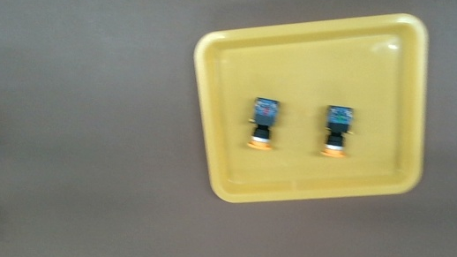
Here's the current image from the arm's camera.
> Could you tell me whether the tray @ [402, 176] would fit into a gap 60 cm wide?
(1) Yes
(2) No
(1)
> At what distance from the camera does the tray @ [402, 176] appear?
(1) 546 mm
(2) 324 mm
(1)
